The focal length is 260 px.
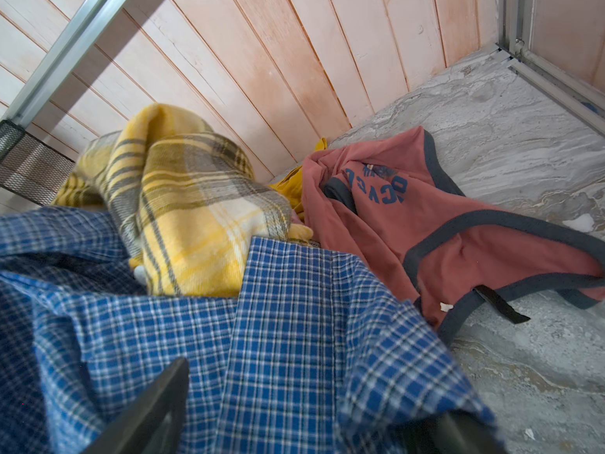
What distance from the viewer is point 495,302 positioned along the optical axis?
0.842ft

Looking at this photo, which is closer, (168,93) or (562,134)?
(562,134)

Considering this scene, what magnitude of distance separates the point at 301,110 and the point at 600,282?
45.0 centimetres

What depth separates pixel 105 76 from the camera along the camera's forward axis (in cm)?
41.9

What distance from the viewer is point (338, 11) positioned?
0.399 meters

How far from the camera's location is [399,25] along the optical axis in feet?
1.392

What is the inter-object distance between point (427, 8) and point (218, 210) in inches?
18.59

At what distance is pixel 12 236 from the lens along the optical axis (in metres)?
0.129

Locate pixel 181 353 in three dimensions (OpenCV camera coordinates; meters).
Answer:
(-0.059, 0.058, 0.127)

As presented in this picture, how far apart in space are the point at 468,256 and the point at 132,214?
1.095ft

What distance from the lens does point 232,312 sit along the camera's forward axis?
13.1 cm

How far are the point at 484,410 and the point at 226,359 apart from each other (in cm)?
9.9

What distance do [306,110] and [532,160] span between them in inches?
13.90

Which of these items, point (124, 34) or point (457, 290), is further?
point (124, 34)

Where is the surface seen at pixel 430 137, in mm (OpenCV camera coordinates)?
(183, -121, 384)

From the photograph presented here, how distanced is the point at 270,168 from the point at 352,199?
0.295 m

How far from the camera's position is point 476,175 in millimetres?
353

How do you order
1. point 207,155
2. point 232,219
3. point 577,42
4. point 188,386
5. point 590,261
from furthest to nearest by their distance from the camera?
point 577,42 → point 590,261 → point 207,155 → point 232,219 → point 188,386

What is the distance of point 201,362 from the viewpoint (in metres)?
0.126

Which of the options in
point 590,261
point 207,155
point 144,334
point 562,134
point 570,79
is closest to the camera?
point 144,334

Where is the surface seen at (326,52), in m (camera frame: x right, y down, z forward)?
(0.039, -0.276, 0.439)

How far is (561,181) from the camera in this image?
0.994 feet

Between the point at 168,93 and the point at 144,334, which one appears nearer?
the point at 144,334
